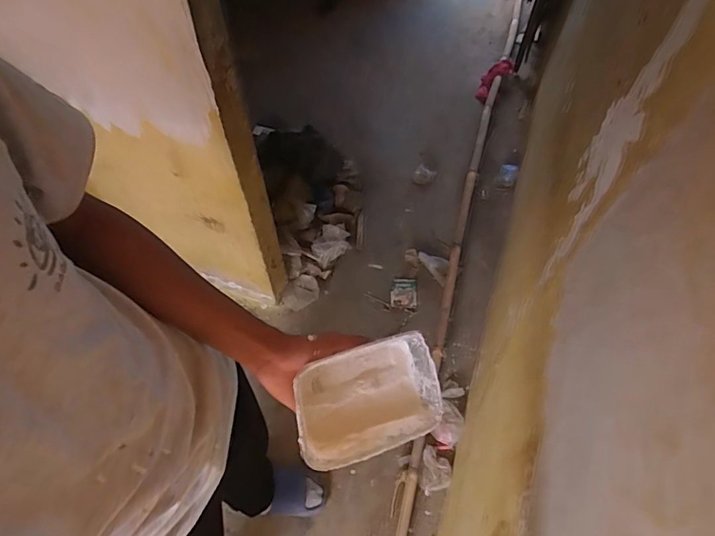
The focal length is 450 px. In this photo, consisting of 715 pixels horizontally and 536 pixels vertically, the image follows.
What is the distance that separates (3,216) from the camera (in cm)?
24.4

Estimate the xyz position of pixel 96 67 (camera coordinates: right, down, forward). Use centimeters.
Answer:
(-51.9, -39.9, 89.9)

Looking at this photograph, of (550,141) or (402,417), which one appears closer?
(402,417)

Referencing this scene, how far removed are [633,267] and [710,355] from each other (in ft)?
0.670

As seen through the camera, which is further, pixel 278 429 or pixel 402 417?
pixel 278 429

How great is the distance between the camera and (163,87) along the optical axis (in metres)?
0.898

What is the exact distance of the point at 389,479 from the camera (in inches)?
51.47

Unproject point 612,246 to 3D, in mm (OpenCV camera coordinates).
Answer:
(338, -29, 600)

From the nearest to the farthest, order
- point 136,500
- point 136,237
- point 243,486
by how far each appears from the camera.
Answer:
point 136,500
point 136,237
point 243,486

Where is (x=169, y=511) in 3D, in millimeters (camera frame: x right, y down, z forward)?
(-183, 237, 439)

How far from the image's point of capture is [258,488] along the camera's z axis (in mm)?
1175

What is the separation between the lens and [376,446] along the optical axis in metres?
0.501

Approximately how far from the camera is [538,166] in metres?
1.498

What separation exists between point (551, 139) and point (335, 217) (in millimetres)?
786

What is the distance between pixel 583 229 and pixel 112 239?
68.8cm

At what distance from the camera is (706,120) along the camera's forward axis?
50.1cm

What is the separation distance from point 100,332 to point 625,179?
25.87 inches

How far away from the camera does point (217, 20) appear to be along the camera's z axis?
0.774 metres

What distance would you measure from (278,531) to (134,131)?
1.128 metres

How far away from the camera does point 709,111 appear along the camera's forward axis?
1.642ft

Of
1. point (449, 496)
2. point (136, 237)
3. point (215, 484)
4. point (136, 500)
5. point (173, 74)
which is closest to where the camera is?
point (136, 500)

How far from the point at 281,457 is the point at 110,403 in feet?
3.310

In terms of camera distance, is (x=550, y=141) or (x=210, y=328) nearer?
(x=210, y=328)
